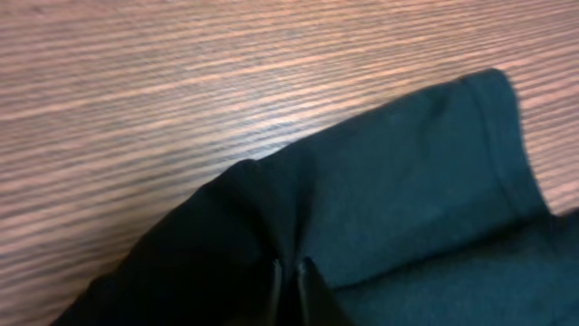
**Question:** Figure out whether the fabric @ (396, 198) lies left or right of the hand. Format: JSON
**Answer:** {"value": "right"}

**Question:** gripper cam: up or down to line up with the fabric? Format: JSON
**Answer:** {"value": "up"}

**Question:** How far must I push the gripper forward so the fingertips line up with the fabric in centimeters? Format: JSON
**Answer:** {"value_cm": 2.5}

